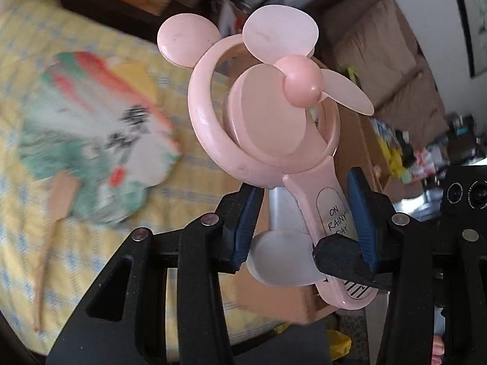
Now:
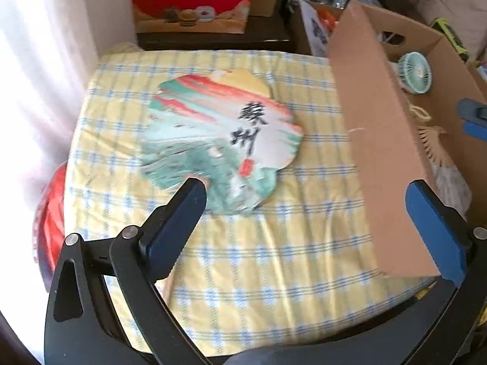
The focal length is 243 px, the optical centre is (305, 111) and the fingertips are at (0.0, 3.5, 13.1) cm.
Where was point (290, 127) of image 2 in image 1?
[170, 142]
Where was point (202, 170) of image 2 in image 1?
[75, 169]
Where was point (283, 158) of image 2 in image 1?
[155, 175]
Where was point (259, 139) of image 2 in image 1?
[136, 148]
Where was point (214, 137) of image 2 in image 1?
[92, 134]
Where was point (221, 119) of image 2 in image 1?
[102, 115]
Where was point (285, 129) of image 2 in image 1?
[164, 144]
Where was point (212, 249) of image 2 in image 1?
[78, 256]
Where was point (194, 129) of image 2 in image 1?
[75, 119]
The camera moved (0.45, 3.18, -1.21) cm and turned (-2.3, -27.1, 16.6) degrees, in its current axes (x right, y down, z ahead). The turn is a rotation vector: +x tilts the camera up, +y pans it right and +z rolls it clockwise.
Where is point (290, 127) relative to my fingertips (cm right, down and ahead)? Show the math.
Same point in image 1: (170, 142)
Lens distortion: too large to triangulate
Depth by eye ≈ 30.8 cm
Right of the camera = (x - centre x) × depth / focal length = (290 - 305) × 30.8 / 243 = -1.9 cm
Down from the camera = (y - centre y) × depth / focal length = (127 - 111) × 30.8 / 243 = 2.0 cm
Offset = (right, down, depth) - fingertips = (-1.9, 2.0, 30.8) - (0.0, 3.5, 13.1) = (-1.9, -1.5, 17.7) cm
Between the fingers? no
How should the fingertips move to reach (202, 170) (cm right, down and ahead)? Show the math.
Same point in image 1: (75, 169)
Lens distortion: too large to triangulate
Depth by eye ≈ 23.8 cm
Right of the camera ≈ -11.0 cm
Down from the camera ≈ 6.3 cm
Offset = (right, down, depth) - fingertips = (-11.0, 6.3, 23.8) - (0.0, 3.5, 13.1) = (-11.0, 2.8, 10.7) cm
Between the fingers? no
